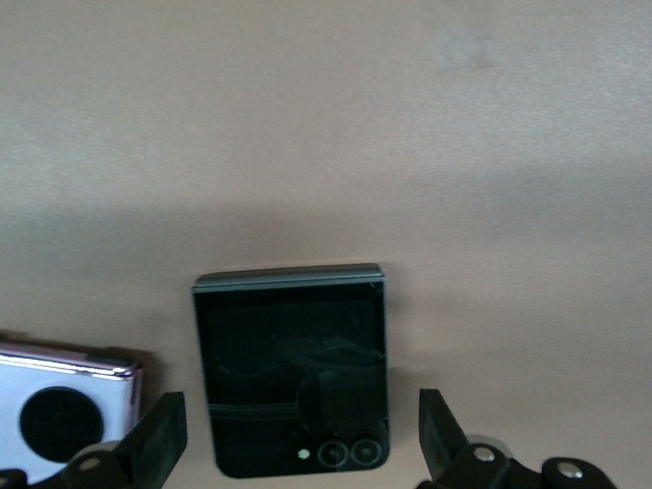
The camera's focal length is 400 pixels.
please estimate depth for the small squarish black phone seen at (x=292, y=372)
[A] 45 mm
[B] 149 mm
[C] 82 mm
[B] 149 mm
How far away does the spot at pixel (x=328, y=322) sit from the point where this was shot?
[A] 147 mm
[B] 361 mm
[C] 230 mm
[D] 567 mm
[A] 147 mm
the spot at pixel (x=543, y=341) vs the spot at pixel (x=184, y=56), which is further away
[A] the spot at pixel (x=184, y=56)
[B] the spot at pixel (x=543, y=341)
[B] the spot at pixel (x=543, y=341)
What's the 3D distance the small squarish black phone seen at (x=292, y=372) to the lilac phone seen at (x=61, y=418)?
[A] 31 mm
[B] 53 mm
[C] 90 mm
[C] 90 mm
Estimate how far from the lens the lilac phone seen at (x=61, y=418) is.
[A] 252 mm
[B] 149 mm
[B] 149 mm
